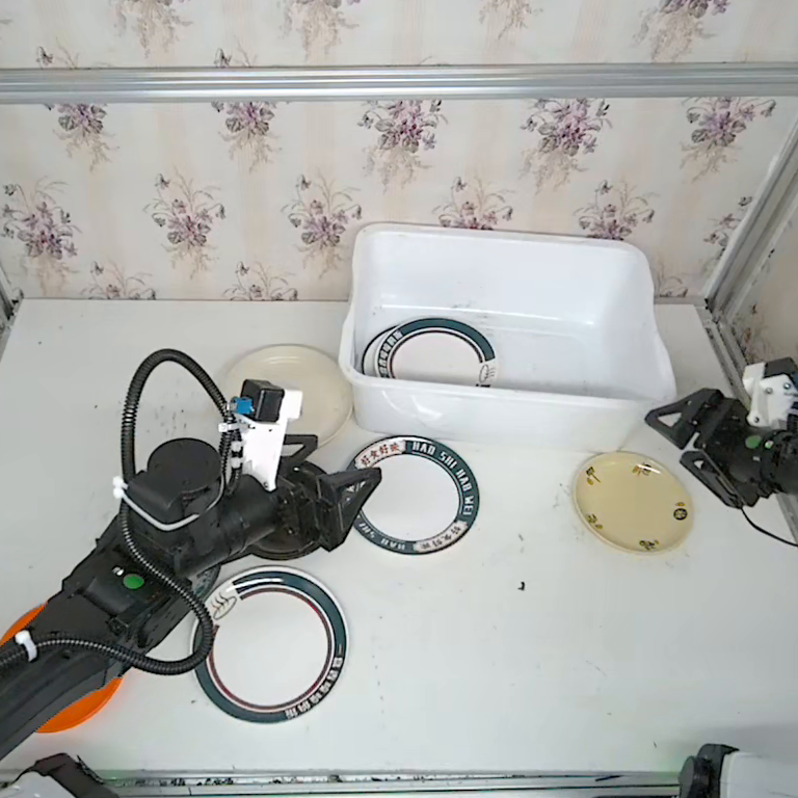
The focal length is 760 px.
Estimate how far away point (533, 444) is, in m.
1.051
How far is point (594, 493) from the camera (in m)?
1.010
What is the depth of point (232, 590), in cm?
90.3
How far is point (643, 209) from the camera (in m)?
1.179
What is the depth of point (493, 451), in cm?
105.9
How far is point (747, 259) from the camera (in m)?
1.207
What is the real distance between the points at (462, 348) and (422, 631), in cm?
44.4
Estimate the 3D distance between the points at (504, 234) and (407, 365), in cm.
25.8
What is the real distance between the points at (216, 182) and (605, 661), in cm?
83.1
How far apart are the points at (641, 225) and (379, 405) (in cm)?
52.2
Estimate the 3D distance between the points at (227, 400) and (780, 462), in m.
0.500
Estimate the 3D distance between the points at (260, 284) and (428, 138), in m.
0.361
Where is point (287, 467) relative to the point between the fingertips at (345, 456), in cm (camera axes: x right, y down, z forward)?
-5.9, 1.3, 2.1
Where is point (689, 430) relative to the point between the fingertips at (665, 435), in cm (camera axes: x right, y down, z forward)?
-1.3, -1.2, -8.6
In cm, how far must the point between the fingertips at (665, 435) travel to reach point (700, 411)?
9.6
